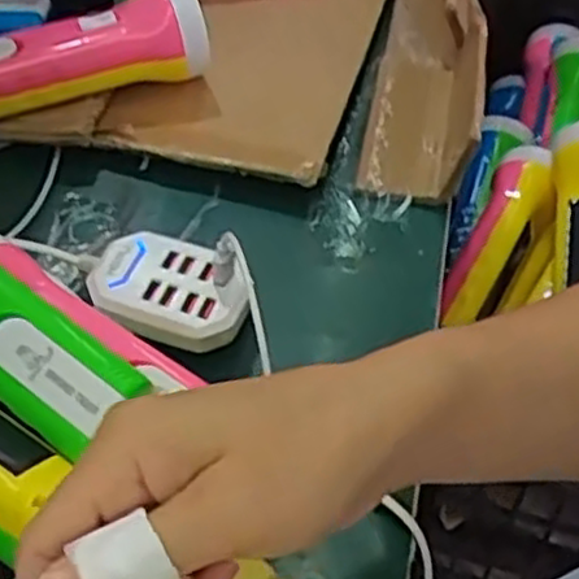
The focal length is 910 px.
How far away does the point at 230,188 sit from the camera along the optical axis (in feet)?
1.62

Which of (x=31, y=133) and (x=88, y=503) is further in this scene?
(x=31, y=133)

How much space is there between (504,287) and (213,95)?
0.729 ft

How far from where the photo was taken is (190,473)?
24.4cm

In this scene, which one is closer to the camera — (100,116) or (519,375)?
(519,375)

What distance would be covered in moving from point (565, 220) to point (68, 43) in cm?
31.7

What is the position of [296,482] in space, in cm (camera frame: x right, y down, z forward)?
(0.2, 5.1, 24.0)

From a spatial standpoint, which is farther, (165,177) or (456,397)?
(165,177)

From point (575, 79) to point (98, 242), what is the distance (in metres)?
0.41

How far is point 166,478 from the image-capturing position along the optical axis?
24.5cm

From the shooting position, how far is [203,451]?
0.794ft

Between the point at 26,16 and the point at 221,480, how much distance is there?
37.5 centimetres

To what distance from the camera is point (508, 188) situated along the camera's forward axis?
63.3cm

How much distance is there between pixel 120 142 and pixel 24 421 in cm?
21.2

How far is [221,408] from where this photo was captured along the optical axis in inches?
9.82

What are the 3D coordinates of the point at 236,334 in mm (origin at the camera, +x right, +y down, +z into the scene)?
(-24, 21, 417)

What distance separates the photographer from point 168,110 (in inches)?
20.37

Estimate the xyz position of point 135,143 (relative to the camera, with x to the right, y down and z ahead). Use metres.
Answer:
(-0.085, -0.080, 0.504)

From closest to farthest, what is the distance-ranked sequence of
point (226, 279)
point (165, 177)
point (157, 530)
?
1. point (157, 530)
2. point (226, 279)
3. point (165, 177)

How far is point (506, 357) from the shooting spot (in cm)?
30.9

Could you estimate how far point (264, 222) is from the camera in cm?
49.2

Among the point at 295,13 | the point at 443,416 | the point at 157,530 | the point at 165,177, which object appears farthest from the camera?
the point at 295,13
